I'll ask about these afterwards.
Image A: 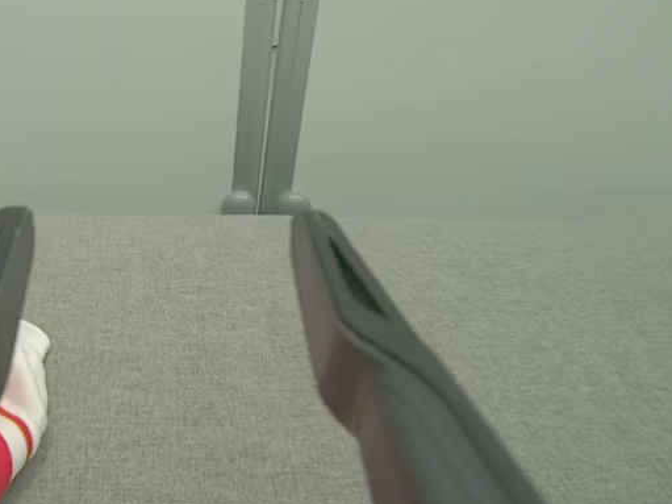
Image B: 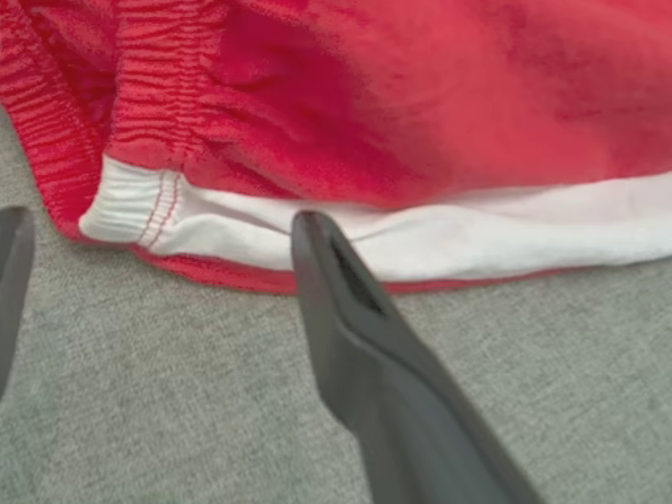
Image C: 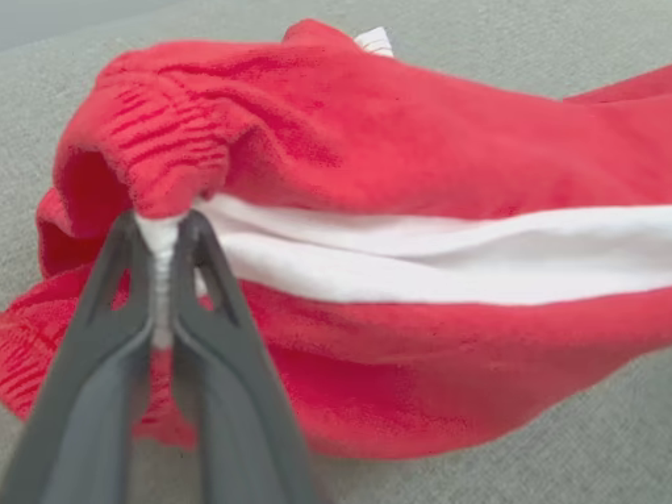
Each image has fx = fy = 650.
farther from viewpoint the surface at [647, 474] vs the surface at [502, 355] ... surface at [647, 474]
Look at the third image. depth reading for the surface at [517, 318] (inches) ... 6.0
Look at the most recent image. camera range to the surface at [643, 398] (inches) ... 12.7
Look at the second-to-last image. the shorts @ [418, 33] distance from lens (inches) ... 5.7
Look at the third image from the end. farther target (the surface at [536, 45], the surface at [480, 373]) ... surface at [536, 45]
